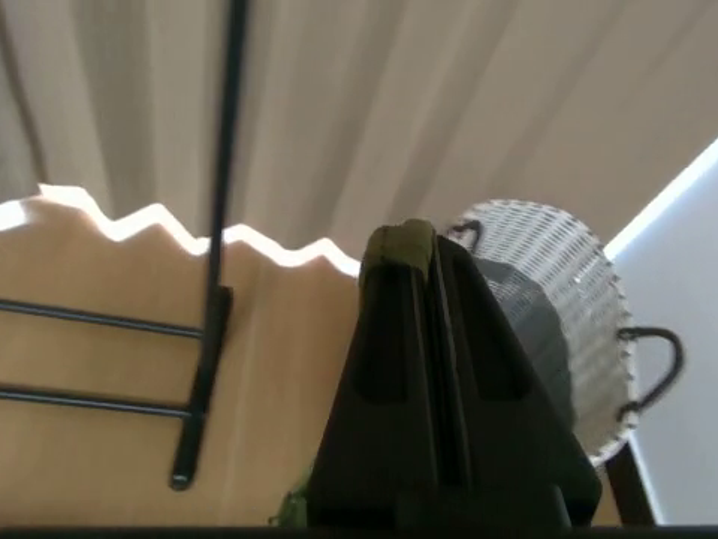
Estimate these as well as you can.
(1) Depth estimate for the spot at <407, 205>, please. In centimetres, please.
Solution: 108.2 centimetres
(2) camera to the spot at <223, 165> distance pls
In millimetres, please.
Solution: 526 millimetres
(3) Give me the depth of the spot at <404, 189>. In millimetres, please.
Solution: 1044 millimetres
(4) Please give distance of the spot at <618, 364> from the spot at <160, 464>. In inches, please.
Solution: 29.5 inches
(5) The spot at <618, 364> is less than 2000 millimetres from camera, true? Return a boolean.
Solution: True
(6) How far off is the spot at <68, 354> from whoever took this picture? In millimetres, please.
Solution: 897 millimetres
